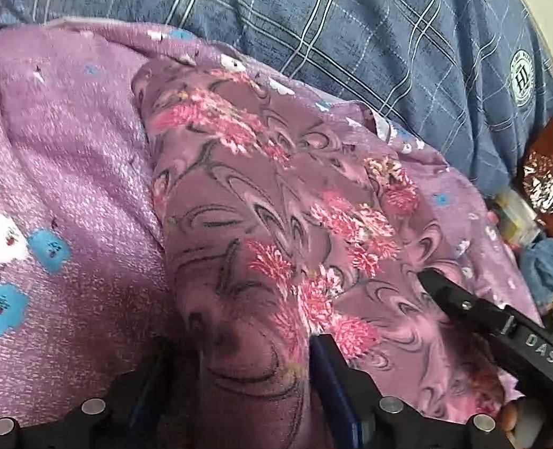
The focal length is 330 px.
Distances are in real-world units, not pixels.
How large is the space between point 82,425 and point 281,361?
57 mm

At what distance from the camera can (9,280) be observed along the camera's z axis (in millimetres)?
90

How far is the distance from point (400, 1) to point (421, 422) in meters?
0.498

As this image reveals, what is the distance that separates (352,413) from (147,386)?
5.6cm

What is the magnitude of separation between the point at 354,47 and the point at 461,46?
231mm

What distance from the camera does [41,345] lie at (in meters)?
0.085

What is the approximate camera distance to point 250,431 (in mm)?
80

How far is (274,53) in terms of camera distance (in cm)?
36.7

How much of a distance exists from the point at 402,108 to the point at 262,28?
0.262m

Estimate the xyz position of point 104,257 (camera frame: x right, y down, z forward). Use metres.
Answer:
(-0.066, 0.012, 0.116)

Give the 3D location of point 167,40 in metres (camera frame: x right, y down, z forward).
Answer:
(-0.094, -0.173, 0.259)

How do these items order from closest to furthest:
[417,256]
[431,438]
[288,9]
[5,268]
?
[431,438]
[5,268]
[417,256]
[288,9]

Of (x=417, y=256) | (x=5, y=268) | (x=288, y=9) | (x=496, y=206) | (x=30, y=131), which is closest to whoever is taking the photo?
(x=5, y=268)

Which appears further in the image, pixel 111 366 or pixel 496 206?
pixel 496 206

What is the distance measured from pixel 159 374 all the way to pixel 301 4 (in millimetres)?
410

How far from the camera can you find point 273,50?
364mm

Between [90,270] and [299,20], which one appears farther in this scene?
[299,20]

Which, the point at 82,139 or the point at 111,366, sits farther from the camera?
the point at 82,139

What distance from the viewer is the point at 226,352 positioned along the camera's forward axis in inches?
3.40

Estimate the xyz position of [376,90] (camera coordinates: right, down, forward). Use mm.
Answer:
(152, -202, 453)

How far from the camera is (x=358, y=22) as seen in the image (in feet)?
1.234

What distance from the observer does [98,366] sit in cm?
9.3

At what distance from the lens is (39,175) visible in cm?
11.8
